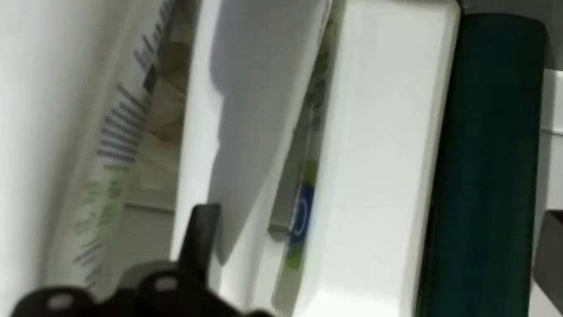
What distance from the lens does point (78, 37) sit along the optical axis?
13.1 cm

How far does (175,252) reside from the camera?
0.594ft

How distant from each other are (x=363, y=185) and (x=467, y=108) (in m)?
0.056

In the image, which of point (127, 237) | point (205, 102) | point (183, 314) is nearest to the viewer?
point (183, 314)

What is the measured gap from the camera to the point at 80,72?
13.2 cm

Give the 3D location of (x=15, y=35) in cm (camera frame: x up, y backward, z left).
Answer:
(2.6, -12.3, 5.5)

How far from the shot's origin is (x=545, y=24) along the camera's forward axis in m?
0.246

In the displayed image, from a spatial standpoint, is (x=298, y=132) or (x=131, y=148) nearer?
(x=131, y=148)

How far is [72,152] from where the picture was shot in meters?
0.133

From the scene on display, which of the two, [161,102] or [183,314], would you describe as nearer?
[183,314]

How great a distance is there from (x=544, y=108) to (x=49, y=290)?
27.6 centimetres

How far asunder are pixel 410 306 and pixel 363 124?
7.0 cm

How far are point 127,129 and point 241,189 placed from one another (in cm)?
3.9

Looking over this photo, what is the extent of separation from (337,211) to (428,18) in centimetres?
7.8

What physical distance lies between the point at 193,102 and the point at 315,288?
85mm

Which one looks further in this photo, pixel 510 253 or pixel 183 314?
pixel 510 253

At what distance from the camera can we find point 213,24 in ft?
0.589

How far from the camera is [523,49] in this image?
0.240m

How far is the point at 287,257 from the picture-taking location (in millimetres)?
236

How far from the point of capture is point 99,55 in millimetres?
137

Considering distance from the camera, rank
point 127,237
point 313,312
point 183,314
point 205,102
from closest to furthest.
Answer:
point 183,314, point 205,102, point 313,312, point 127,237

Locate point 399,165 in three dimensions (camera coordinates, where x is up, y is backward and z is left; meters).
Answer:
(-0.003, -0.219, -0.044)

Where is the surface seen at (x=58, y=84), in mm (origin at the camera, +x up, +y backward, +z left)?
(16, -127, 48)
